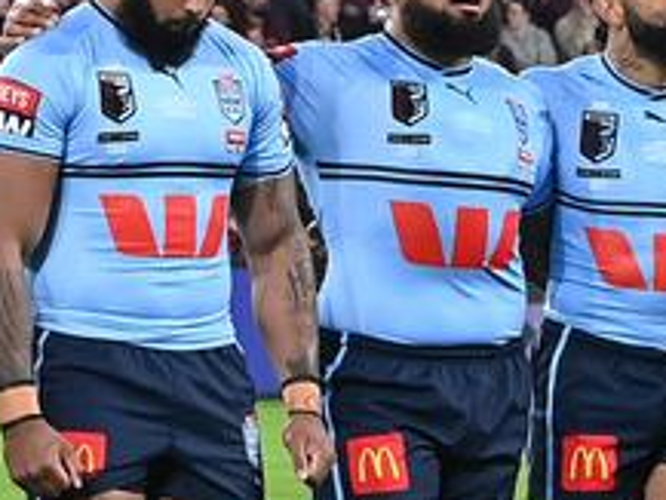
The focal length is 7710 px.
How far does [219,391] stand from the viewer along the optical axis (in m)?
17.3

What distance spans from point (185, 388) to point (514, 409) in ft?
4.40

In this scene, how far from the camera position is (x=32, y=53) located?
673 inches

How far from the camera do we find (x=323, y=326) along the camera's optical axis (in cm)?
1844

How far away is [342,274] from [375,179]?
285mm

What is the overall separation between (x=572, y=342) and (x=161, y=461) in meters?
1.87

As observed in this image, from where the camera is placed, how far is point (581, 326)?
18.8 meters

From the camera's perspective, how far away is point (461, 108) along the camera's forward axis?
60.1 ft

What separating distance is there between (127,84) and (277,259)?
2.81ft

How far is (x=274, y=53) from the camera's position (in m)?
18.9

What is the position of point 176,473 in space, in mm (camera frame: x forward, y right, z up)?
(17248, -350, -501)

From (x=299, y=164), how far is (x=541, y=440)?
0.90 m

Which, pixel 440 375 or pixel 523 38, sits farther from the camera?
pixel 523 38

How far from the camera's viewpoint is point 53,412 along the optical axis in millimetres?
17147

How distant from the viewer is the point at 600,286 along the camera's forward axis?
737 inches

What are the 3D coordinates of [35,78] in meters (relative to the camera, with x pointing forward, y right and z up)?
(17.00, -0.66, 0.38)

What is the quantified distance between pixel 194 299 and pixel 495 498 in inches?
51.4

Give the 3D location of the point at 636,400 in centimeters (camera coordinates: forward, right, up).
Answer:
(1853, 73, -36)

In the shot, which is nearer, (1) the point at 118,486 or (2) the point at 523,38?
(1) the point at 118,486

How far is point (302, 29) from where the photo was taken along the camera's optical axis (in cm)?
5473
